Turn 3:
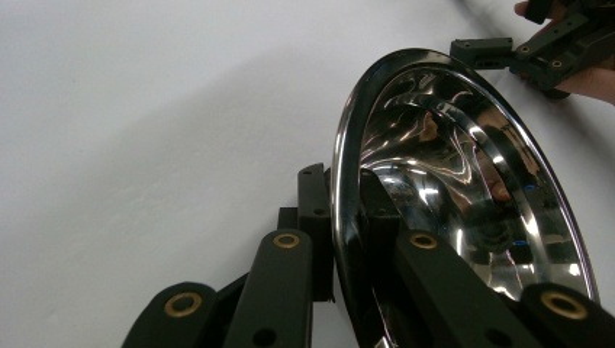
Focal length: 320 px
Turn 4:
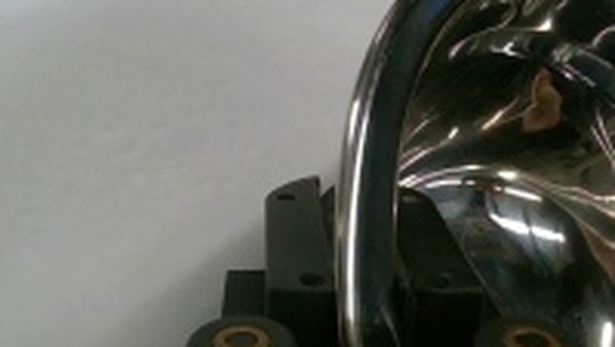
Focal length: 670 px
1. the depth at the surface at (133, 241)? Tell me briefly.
Its depth is about 142 mm.
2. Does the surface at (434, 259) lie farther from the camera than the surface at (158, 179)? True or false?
False.
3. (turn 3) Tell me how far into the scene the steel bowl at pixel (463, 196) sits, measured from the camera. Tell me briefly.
I'd say 173 mm.
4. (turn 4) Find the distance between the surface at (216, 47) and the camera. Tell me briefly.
Looks like 166 mm.
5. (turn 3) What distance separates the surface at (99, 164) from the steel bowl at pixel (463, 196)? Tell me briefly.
Somewhere around 178 mm.
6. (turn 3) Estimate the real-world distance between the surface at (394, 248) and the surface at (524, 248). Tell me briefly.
Roughly 131 mm.
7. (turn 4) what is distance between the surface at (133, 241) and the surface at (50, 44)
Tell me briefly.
About 47 mm.
